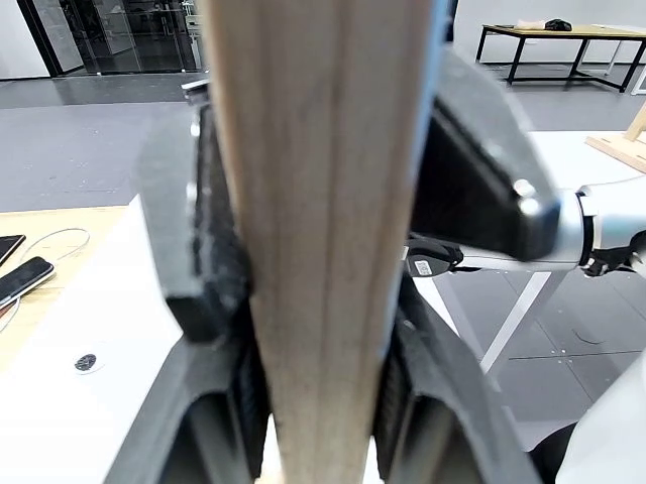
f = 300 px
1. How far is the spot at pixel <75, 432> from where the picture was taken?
15.4 in
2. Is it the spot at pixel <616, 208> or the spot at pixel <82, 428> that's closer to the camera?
the spot at pixel <616, 208>
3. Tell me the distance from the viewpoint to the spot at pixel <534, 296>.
28.7 in
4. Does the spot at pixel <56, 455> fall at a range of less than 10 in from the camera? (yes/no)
no
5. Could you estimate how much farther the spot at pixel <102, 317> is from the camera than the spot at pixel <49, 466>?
6.9 in
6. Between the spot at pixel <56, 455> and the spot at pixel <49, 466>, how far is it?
0.5 in
